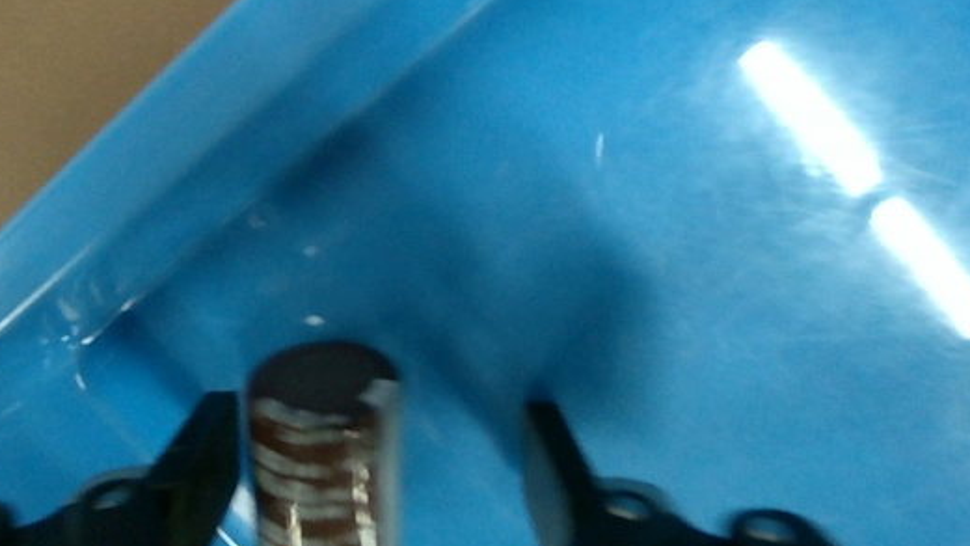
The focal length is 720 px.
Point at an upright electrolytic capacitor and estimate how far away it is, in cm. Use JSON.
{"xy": [324, 500], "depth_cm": 12.8}
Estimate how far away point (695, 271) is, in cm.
13.5
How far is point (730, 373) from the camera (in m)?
0.14
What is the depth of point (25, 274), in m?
0.12
